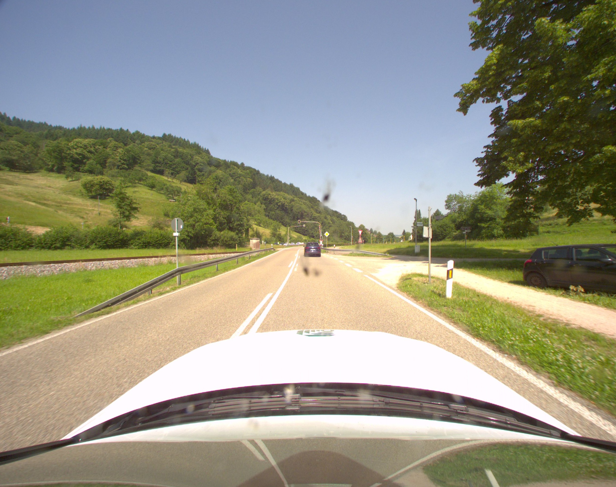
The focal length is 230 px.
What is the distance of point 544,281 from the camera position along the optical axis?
773 cm

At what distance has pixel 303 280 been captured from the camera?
965cm

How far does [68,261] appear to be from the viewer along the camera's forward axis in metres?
19.0

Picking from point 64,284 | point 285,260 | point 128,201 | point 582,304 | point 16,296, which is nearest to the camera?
point 582,304

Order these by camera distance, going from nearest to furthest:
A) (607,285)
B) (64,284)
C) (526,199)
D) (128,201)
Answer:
(607,285) < (64,284) < (526,199) < (128,201)

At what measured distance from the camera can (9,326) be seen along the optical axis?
17.2 ft

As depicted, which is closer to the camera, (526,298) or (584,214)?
(526,298)

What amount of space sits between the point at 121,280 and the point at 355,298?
13.5 m

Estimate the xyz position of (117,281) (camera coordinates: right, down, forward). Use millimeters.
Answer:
(-10391, 2088, 12316)

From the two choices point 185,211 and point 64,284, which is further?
point 185,211

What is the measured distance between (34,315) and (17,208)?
104 m

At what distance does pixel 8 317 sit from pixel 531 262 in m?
15.9

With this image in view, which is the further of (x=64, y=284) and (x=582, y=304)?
(x=64, y=284)

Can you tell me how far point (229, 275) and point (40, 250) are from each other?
123ft

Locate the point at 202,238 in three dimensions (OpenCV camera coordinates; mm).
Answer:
(-25288, -746, 53182)

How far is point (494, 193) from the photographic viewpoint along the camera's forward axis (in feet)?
197

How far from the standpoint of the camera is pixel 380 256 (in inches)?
970

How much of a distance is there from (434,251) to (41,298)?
27279mm

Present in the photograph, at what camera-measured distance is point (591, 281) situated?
6.56 m

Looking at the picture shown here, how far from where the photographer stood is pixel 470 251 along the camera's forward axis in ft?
71.3

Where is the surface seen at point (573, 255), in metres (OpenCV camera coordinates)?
(8.10, 0.42, 7.15)

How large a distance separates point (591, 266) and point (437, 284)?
4119 millimetres

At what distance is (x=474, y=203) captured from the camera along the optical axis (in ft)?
253
